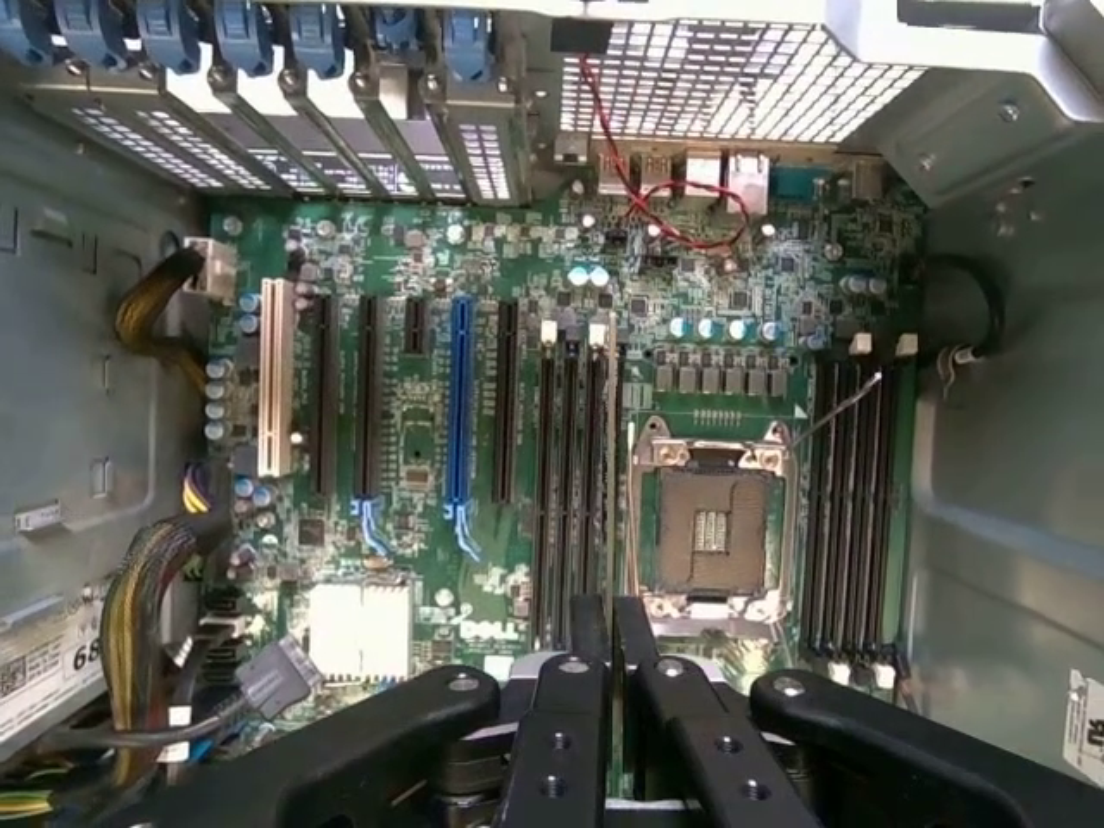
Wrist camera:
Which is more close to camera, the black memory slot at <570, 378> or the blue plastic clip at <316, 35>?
the blue plastic clip
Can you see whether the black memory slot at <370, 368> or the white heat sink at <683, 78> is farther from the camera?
the black memory slot
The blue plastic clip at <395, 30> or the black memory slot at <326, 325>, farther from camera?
the black memory slot
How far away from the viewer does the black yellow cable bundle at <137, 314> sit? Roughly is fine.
234 millimeters
